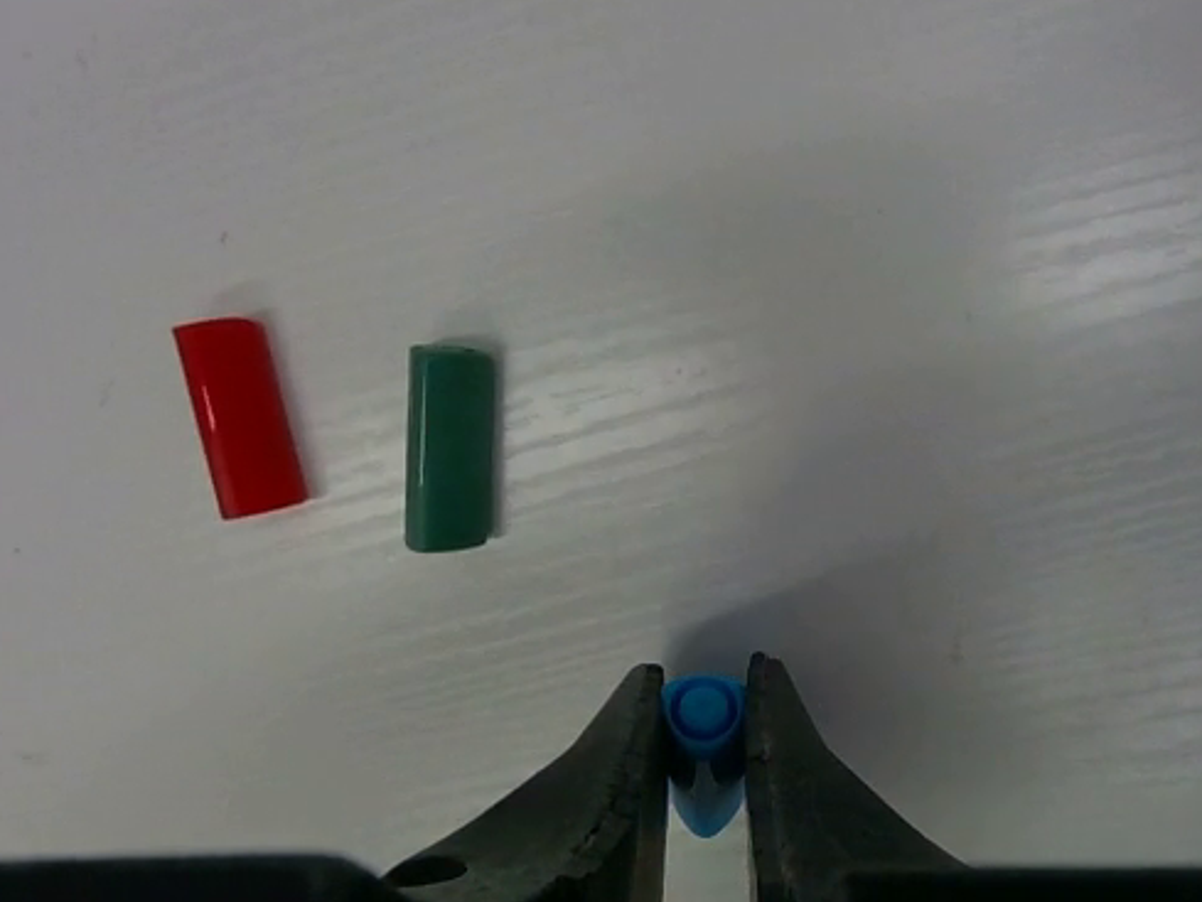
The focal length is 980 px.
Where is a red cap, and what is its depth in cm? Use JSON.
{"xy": [239, 419], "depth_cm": 15.0}
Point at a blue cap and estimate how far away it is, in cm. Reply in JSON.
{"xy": [704, 731], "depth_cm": 12.8}
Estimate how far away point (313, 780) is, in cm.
17.1
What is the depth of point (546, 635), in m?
0.157
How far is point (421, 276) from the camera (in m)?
0.146
